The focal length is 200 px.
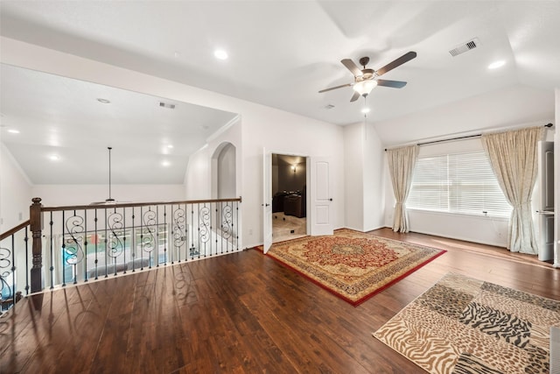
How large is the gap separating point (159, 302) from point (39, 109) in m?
4.48

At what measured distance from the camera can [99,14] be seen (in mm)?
2088

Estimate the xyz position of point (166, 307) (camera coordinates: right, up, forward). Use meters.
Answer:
(-1.31, -1.39, 2.26)

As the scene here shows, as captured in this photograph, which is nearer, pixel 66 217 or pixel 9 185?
pixel 9 185

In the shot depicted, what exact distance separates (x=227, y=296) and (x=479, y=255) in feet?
15.5

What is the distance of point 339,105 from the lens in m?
4.56

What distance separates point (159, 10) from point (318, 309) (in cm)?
368

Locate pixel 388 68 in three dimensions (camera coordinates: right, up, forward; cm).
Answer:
(137, 149, 246)

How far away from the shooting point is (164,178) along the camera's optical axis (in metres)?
8.49

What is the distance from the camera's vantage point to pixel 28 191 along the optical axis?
20.9 feet

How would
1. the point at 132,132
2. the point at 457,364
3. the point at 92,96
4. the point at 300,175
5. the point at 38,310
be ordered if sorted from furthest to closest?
1. the point at 300,175
2. the point at 132,132
3. the point at 92,96
4. the point at 38,310
5. the point at 457,364

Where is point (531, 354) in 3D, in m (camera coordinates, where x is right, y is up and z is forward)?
(2.09, -1.39, 1.62)

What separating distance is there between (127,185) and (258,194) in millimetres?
6619

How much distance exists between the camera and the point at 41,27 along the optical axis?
2.26 metres

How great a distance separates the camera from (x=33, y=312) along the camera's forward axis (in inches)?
85.0

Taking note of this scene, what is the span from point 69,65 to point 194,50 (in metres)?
1.81

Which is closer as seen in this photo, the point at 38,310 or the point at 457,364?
the point at 457,364

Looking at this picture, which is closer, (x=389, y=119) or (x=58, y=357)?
(x=58, y=357)

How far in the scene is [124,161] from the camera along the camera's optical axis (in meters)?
7.00

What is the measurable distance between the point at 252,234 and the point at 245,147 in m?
1.94

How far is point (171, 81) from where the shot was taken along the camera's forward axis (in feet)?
11.5

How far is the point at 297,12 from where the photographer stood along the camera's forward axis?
2.11 metres

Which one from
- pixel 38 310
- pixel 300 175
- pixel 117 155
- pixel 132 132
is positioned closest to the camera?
pixel 38 310
